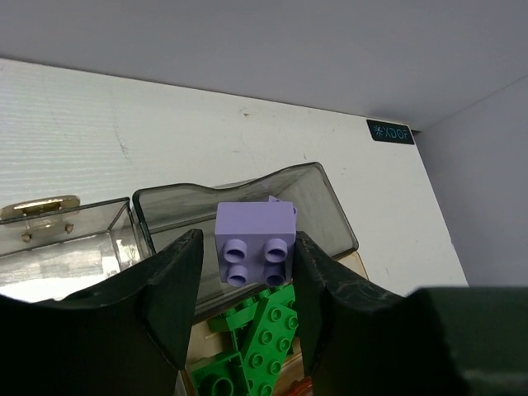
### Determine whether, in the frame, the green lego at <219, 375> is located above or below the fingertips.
Below.

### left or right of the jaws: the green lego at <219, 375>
Left.

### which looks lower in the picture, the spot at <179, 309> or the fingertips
The spot at <179, 309>.

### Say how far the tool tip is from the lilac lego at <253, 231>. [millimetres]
22 mm.

